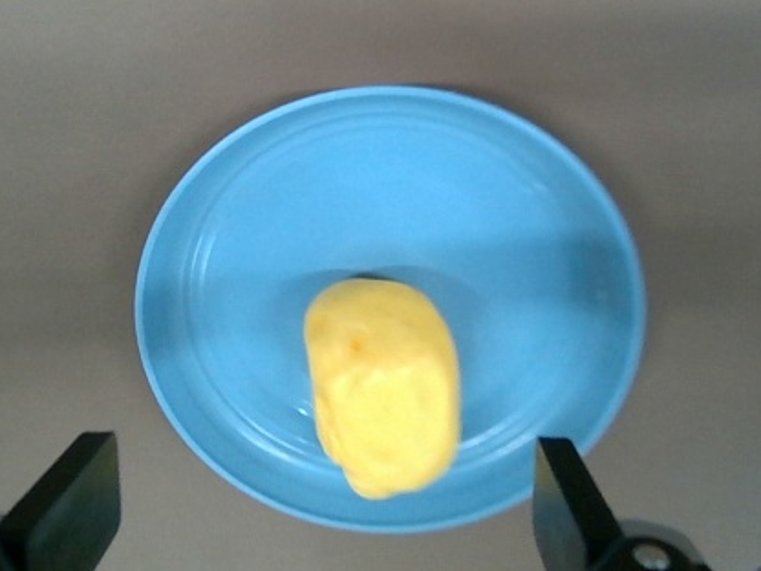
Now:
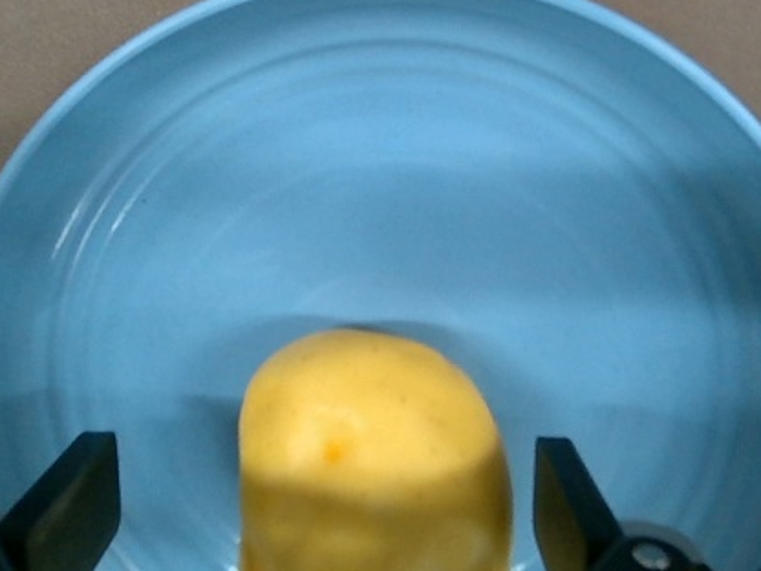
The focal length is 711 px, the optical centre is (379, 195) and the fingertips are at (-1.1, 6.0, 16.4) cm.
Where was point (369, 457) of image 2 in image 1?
[375, 347]
